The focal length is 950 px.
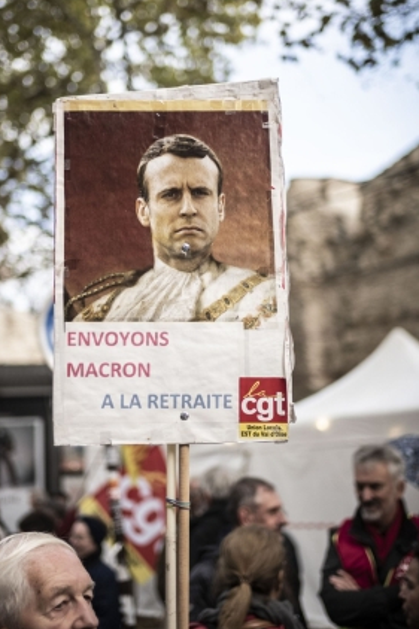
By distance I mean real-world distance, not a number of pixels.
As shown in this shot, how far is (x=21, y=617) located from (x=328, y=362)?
60.3ft

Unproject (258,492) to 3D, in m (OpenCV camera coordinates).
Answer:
(0.30, 1.10, 5.90)

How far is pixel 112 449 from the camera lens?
827 cm

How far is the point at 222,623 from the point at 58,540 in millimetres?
975

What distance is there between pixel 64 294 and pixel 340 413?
780cm

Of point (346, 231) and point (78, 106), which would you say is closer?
point (78, 106)

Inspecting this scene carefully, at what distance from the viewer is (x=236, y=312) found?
3448 mm

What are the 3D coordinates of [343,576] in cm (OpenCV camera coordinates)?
(69, 135, 500)

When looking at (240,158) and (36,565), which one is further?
(240,158)

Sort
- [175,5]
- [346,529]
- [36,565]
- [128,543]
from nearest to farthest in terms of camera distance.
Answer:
[36,565] → [346,529] → [128,543] → [175,5]

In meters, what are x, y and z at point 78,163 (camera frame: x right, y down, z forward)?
(-0.49, -0.57, 3.52)

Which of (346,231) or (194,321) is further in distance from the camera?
(346,231)

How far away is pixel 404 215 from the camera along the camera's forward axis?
19412 millimetres

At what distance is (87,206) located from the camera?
11.5 ft

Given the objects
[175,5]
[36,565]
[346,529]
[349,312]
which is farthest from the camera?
[349,312]

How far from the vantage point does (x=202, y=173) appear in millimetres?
3534

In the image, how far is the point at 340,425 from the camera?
10878mm

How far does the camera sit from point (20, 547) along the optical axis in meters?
2.83

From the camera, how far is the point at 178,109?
3.54m

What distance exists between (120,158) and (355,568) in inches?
107

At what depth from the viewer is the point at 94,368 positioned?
339 centimetres

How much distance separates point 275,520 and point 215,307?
9.13 feet

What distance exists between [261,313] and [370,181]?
1736 centimetres
